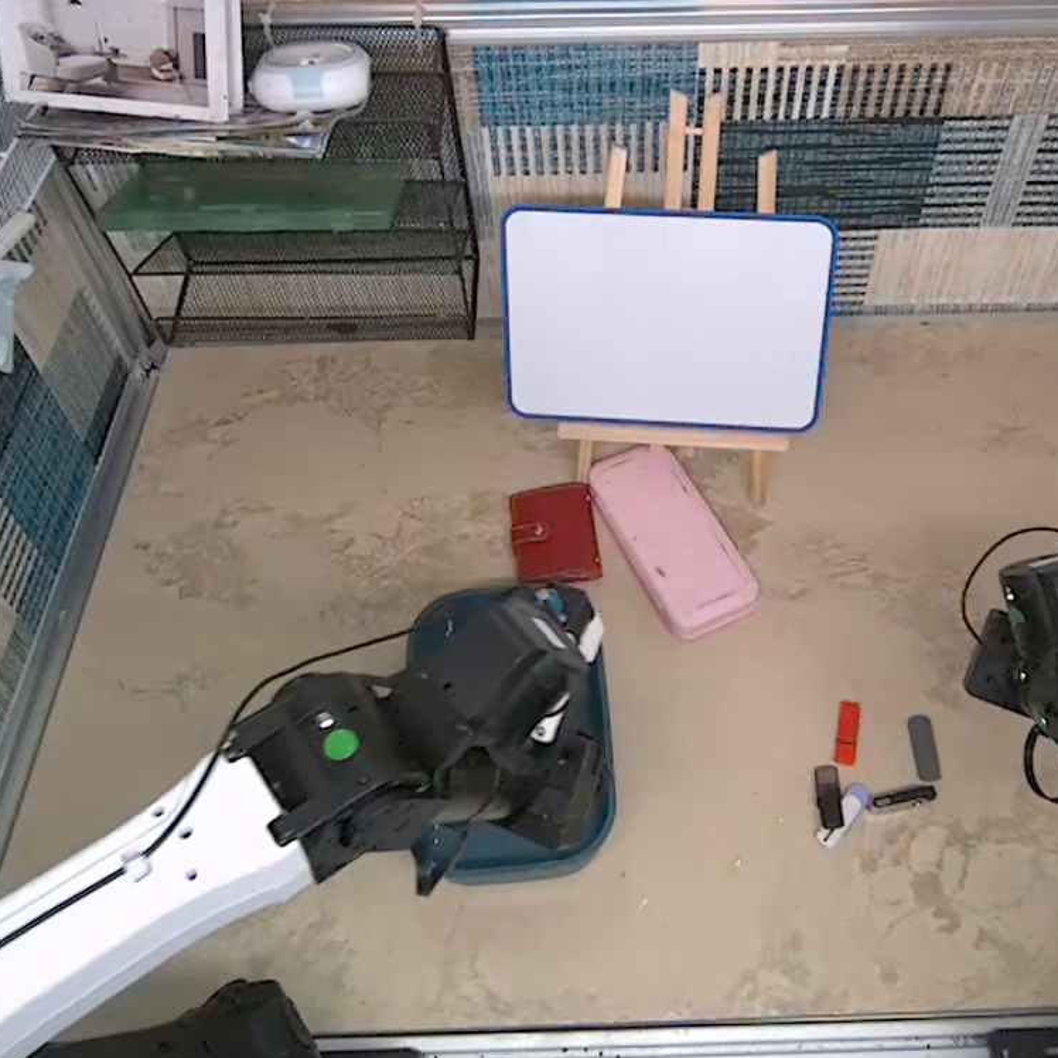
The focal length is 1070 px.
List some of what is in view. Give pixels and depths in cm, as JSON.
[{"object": "grey usb flash drive", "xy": [921, 726], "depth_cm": 92.9}, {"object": "black usb flash drive", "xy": [825, 780], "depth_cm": 89.5}, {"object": "pink pencil case", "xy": [689, 565], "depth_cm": 100.0}, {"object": "red leather wallet", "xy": [555, 541], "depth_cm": 103.2}]
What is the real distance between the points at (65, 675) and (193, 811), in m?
0.59
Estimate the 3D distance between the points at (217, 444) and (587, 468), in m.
0.40
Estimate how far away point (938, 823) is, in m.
0.88
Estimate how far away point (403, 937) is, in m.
0.83
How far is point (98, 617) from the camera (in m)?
1.00
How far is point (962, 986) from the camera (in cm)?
80.1
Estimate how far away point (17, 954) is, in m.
0.43
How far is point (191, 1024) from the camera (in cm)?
62.5
